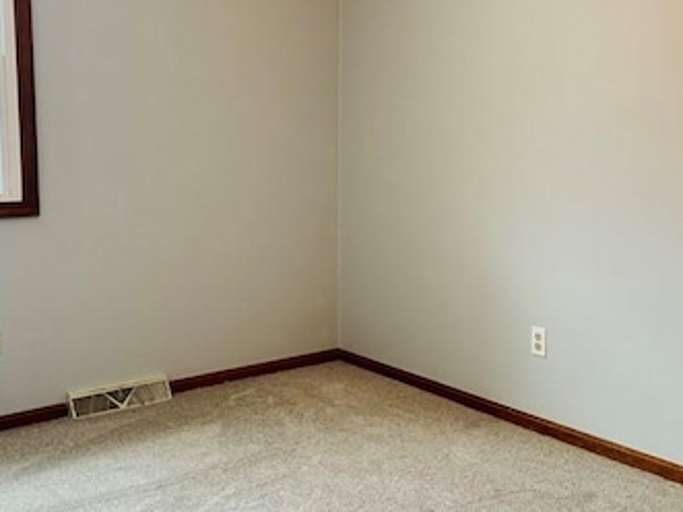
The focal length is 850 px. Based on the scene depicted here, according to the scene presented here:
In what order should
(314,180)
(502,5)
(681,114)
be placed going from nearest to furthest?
(681,114) → (502,5) → (314,180)

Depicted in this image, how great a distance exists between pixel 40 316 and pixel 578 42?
2379 mm

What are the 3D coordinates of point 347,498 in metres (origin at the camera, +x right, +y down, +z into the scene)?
(0.02, 0.80, 2.83)

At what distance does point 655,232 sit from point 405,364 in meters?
1.44

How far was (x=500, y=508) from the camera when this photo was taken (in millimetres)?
2790

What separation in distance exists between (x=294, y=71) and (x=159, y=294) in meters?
1.25

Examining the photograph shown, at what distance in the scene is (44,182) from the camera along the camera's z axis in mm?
3351

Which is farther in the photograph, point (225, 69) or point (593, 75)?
point (225, 69)

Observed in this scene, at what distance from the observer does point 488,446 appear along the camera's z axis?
10.8 ft

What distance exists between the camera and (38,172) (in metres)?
3.32

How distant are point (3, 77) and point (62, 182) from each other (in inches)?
18.9

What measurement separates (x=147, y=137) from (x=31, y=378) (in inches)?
44.3

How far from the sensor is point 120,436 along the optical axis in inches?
131

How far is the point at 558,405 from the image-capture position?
343 cm

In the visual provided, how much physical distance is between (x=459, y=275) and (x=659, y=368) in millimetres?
969

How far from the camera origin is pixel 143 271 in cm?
369

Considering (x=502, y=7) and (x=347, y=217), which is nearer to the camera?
(x=502, y=7)

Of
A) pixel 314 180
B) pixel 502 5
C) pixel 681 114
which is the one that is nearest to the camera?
pixel 681 114

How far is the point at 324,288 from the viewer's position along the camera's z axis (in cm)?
435

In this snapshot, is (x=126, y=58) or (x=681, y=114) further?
(x=126, y=58)

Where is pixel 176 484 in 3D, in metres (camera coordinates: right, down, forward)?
(-0.57, 0.78, 2.90)

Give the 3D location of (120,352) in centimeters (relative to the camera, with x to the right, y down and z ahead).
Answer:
(-97, 42, 367)

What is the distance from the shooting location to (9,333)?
3.35 metres
